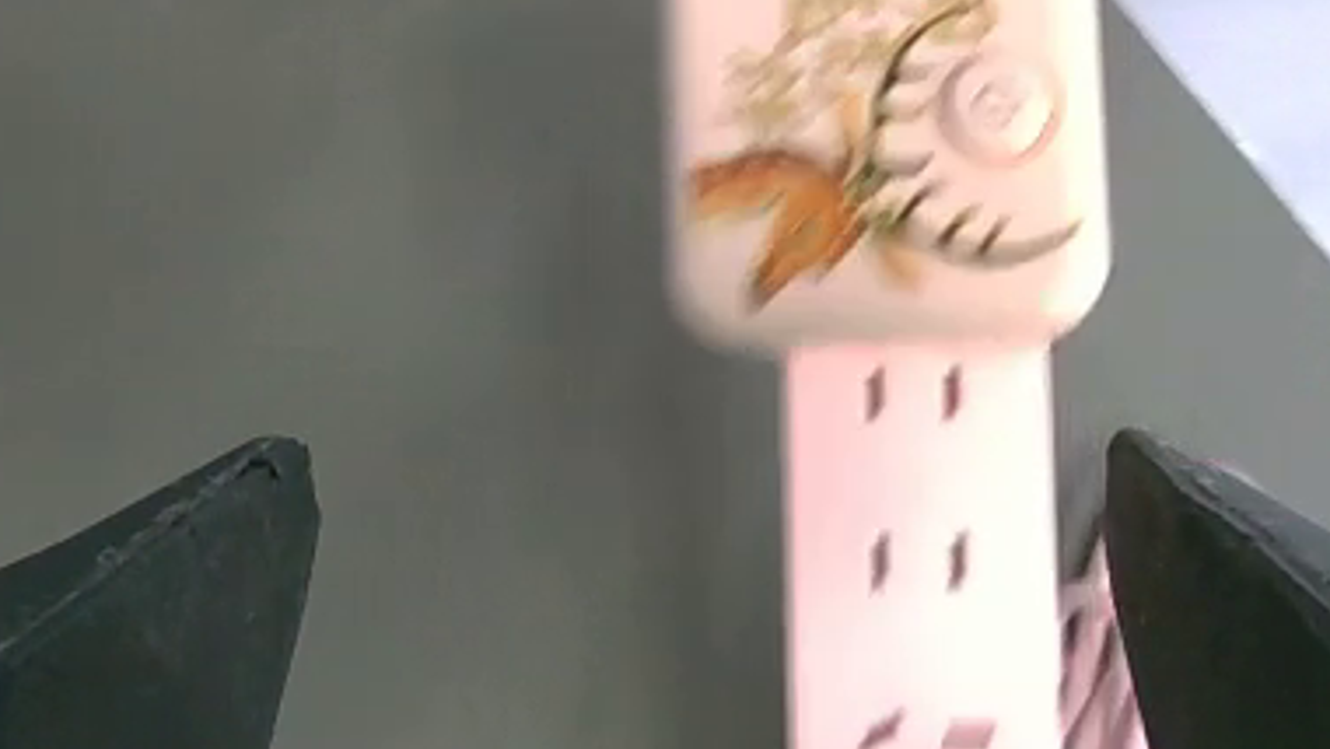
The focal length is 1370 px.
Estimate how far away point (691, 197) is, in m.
0.178
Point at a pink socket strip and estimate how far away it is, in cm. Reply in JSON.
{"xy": [922, 498], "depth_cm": 22.4}
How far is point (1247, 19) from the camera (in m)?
0.415
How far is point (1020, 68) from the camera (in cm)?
17.1
